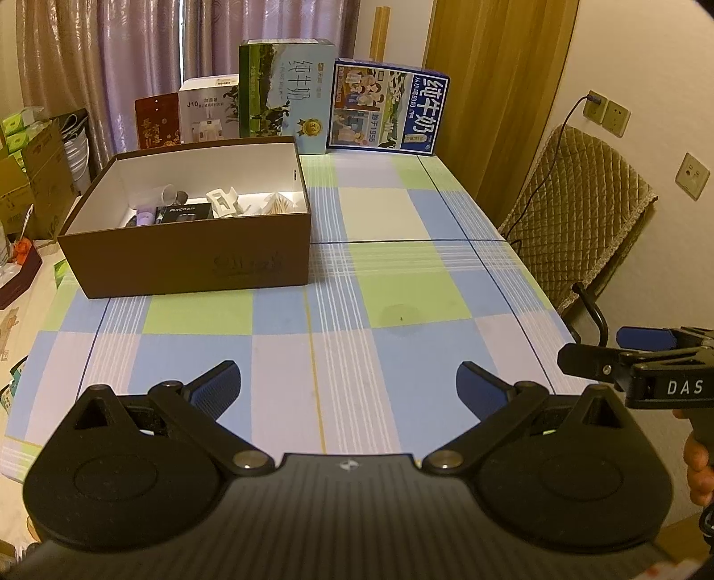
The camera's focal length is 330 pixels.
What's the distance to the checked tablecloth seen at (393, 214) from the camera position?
601 millimetres
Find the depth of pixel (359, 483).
53 millimetres
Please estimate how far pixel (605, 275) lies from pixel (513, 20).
785 millimetres
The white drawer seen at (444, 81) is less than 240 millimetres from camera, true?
I can't find the white drawer in this picture.
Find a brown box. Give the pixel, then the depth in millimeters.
(192, 263), 381 millimetres
